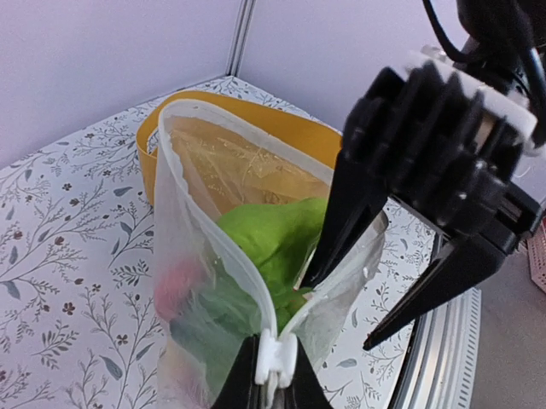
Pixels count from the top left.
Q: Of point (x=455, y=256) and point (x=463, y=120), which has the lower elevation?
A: point (x=455, y=256)
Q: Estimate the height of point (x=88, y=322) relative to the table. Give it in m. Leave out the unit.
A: 0.000
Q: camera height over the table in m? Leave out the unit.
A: 0.338
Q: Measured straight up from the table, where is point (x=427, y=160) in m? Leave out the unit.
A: 0.319
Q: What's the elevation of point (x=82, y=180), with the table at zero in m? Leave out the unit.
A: 0.000
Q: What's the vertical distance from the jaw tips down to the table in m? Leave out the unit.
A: 0.238
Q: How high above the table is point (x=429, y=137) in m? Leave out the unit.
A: 0.322
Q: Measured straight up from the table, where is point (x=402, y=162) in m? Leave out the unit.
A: 0.316
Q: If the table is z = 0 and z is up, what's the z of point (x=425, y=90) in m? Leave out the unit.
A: 0.328
